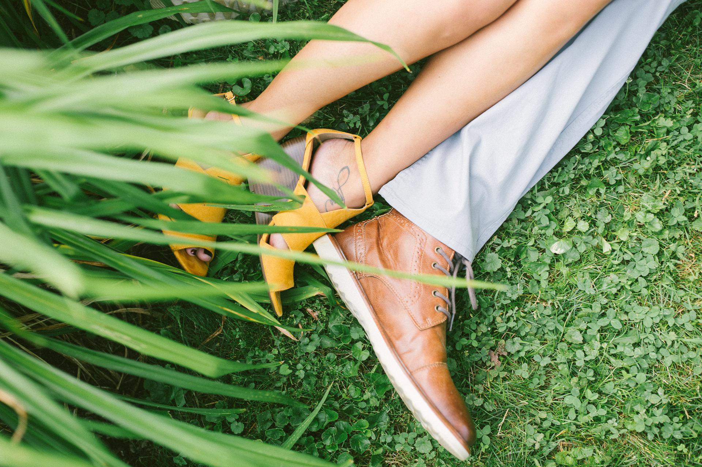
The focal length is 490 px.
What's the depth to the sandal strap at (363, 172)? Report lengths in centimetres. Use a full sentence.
Measured from the camera, the sandal strap at (363, 172) is 54 centimeters away.
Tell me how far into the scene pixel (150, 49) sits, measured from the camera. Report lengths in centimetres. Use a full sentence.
The depth of pixel (150, 49) is 30 centimeters.
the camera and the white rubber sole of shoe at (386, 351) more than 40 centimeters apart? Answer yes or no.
yes
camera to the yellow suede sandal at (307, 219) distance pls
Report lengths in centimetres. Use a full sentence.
The yellow suede sandal at (307, 219) appears at a camera distance of 53 centimeters.
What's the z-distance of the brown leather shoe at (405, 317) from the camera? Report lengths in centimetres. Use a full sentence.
The brown leather shoe at (405, 317) has a depth from the camera of 56 centimeters.
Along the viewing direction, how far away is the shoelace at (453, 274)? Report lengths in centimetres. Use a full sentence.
The shoelace at (453, 274) sits 58 centimeters from the camera.
